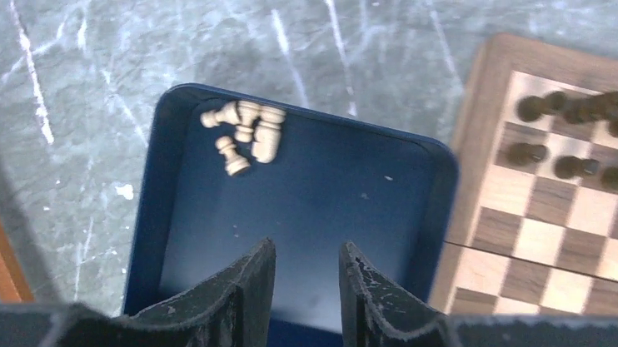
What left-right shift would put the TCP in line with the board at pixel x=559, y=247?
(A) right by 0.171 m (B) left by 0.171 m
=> (A) right by 0.171 m
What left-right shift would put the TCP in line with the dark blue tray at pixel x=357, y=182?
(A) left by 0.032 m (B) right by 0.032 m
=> (B) right by 0.032 m
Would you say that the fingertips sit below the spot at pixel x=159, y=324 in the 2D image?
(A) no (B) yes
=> (A) no
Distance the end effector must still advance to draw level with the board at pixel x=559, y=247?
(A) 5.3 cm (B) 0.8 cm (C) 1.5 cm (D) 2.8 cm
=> (A) 5.3 cm
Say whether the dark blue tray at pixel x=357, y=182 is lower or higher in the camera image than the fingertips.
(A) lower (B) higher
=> (B) higher
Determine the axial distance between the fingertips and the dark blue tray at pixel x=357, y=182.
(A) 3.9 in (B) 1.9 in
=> (A) 3.9 in
